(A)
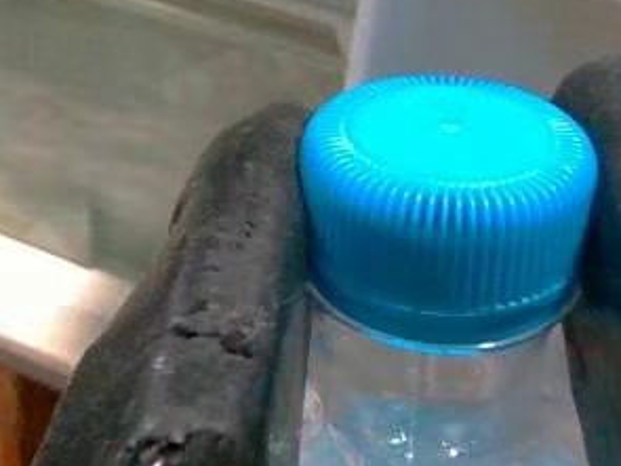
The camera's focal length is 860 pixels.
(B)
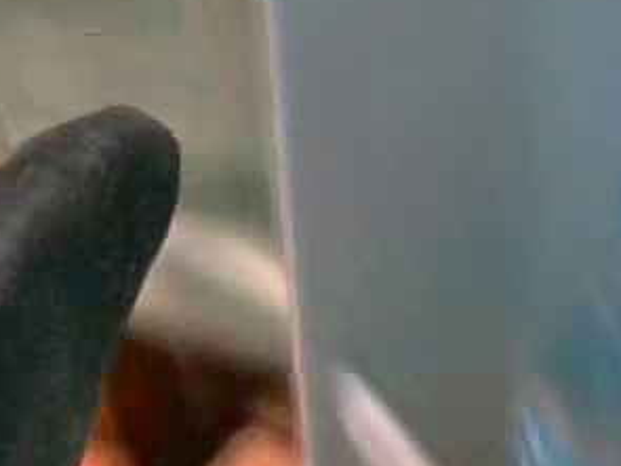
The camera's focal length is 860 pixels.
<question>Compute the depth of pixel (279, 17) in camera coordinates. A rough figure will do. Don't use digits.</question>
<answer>Twenty-one centimetres.</answer>
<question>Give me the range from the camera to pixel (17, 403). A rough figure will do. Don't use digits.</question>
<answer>Seven centimetres.</answer>
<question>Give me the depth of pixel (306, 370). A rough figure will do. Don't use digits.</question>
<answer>Twenty-eight centimetres.</answer>
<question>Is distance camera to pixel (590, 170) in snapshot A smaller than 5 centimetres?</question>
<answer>Nope.</answer>
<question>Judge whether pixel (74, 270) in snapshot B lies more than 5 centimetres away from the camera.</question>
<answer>Yep.</answer>
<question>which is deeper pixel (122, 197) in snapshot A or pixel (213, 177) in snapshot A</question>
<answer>Pixel (122, 197) in snapshot A.</answer>
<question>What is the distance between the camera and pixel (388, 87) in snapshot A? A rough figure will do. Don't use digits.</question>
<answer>Nine centimetres.</answer>
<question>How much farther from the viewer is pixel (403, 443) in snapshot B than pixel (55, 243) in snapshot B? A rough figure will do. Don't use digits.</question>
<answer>Twenty centimetres.</answer>
